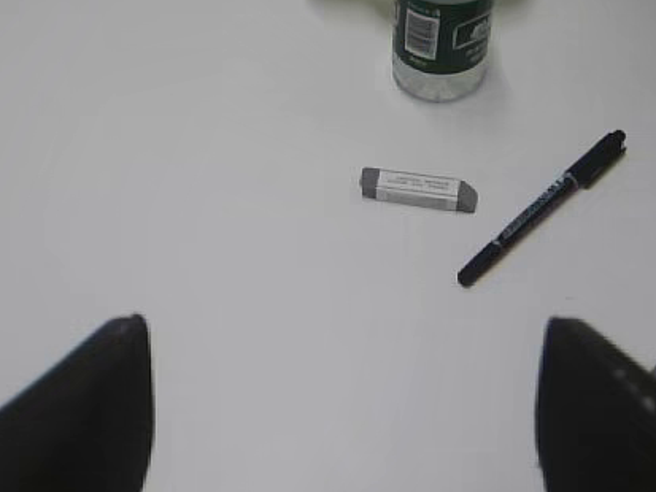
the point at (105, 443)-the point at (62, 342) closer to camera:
the point at (105, 443)
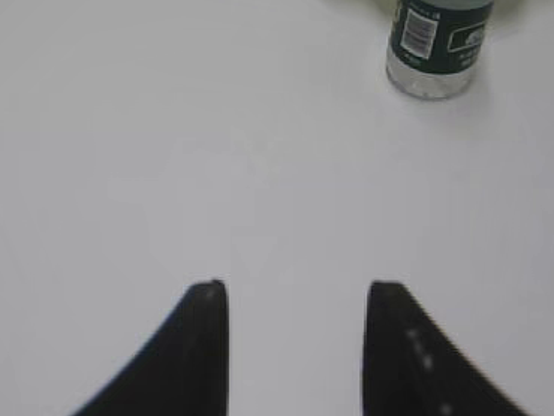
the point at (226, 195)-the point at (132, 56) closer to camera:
the point at (226, 195)
